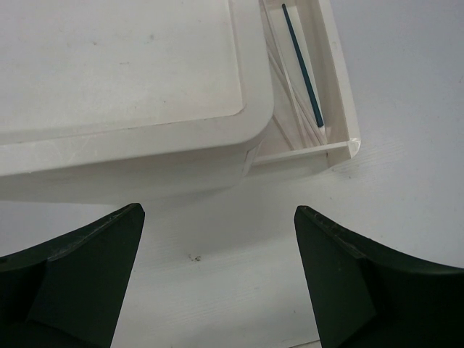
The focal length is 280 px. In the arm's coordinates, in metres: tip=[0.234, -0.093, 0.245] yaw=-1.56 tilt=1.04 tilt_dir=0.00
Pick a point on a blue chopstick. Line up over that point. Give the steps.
Blue chopstick: at (317, 116)
Spot straight below the gripper: (223, 218)
Gap right in the picture ≈ 0.130 m
Gap up in the picture ≈ 0.140 m
Picture right, in the arm's axes = (cos(yaw), sin(yaw)) = (cos(-1.56), sin(-1.56)) = (0.011, -1.000)
Picture up, in the arm's axes = (-sin(yaw), cos(yaw)) = (1.000, 0.011)
Move = gap right × picture right + gap up × picture up = 0.130 × (0.011, -1.000) + 0.140 × (1.000, 0.011) = (0.141, -0.128) m
Target = tip + move = (0.234, -0.093) + (0.141, -0.128) = (0.375, -0.221) m
Length of the move = √(0.141² + (-0.128)²) = 0.190 m
Lined up to begin with (within 0.02 m)? 0.190 ≥ 0.02, so no
